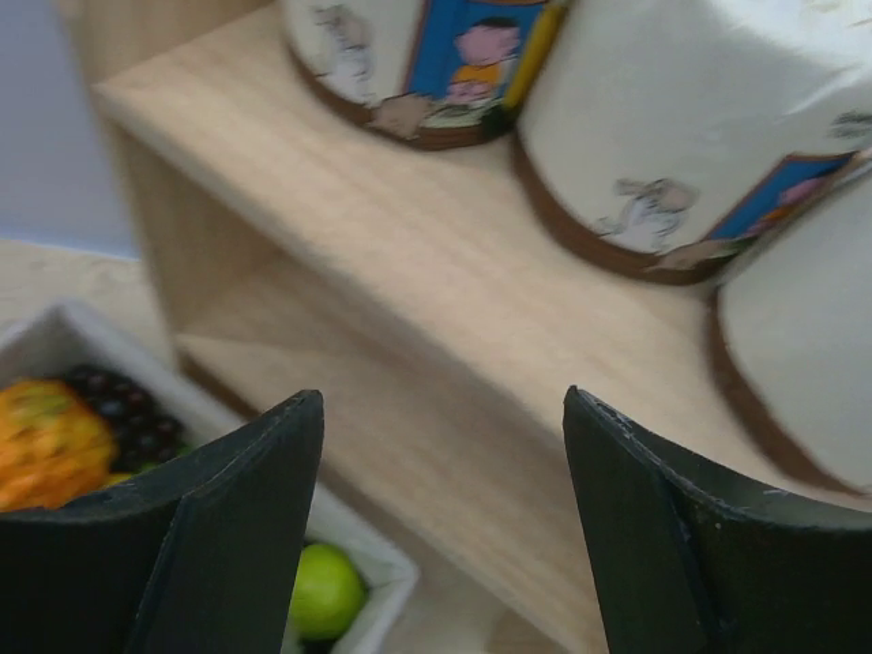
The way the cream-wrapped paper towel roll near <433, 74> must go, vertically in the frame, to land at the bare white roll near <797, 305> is down.
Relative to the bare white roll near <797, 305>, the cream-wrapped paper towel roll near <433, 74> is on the left in the image.
